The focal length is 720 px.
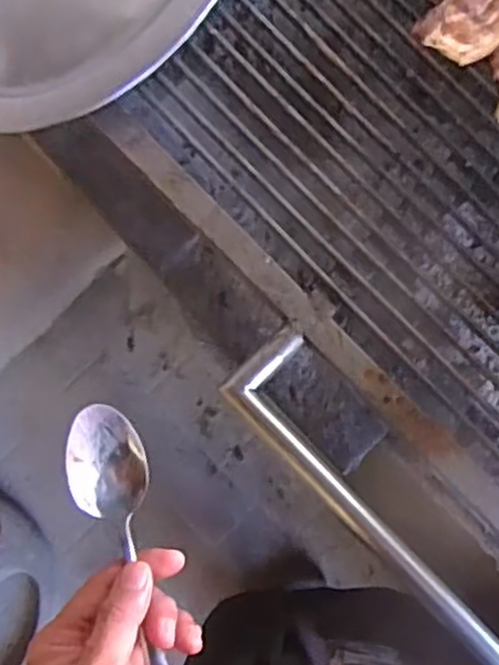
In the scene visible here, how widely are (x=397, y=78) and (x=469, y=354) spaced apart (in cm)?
23.6

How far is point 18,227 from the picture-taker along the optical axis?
4.145 feet

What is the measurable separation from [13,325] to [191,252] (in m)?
0.818

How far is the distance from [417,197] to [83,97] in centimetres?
27.2

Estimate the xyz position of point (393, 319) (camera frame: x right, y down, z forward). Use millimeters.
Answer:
(117, -8, 580)

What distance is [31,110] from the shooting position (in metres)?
0.624

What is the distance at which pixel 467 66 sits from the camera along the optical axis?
2.056 feet

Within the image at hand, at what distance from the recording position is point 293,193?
2.015ft

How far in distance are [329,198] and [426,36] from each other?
15.8cm

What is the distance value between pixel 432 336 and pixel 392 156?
150 mm

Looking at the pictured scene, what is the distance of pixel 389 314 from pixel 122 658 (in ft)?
1.105

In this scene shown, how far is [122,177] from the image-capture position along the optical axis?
0.710 metres

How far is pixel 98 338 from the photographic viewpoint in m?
1.511

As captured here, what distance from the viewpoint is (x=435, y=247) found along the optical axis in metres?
0.590

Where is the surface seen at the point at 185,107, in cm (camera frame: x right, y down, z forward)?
(-4.6, -17.2, 63.3)

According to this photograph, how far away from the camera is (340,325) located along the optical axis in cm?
58.0

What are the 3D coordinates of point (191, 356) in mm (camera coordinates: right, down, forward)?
(-108, 58, 1487)

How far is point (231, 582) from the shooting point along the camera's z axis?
137.0 cm
